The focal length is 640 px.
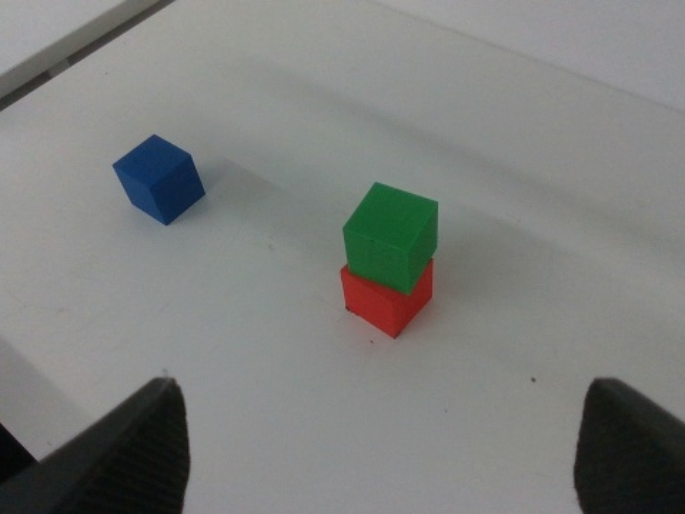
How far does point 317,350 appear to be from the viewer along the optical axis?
495mm

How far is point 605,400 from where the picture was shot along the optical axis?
0.107 m

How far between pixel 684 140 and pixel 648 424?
58.3cm

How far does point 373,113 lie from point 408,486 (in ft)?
1.212

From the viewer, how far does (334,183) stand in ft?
1.957

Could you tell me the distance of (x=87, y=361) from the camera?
50.7 cm

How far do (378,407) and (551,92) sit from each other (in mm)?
378

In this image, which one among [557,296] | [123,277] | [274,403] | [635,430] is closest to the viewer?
[635,430]

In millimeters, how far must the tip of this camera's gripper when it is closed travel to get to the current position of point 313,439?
350

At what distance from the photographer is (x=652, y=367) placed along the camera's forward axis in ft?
1.525

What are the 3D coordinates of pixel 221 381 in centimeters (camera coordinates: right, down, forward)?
(-9.1, 9.4, 48.6)

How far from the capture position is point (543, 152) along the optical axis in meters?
0.601

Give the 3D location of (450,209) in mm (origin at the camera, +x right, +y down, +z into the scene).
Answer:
(95, -42, 568)

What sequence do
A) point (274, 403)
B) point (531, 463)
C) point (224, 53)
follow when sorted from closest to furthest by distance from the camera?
1. point (531, 463)
2. point (274, 403)
3. point (224, 53)

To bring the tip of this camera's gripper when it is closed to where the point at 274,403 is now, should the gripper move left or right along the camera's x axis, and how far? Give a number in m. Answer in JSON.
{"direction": "left", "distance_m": 0.057}

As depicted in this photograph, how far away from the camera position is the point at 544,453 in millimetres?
434

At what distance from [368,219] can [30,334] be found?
299 millimetres

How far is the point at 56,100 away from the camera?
2.310 ft

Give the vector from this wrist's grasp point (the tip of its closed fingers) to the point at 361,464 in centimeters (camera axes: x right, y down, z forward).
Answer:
(0.6, 11.0, 32.2)

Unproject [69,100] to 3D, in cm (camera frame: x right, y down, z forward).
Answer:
(-29.5, -16.9, 70.2)

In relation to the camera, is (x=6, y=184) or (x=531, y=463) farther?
(x=6, y=184)

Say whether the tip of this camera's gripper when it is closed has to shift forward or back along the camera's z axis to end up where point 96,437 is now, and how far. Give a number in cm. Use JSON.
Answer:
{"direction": "back", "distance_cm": 2.8}

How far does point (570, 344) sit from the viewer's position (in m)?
0.481

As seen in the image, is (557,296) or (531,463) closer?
(531,463)

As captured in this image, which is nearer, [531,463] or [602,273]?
[531,463]

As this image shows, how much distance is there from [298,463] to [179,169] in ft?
0.899

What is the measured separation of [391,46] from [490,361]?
39.2cm
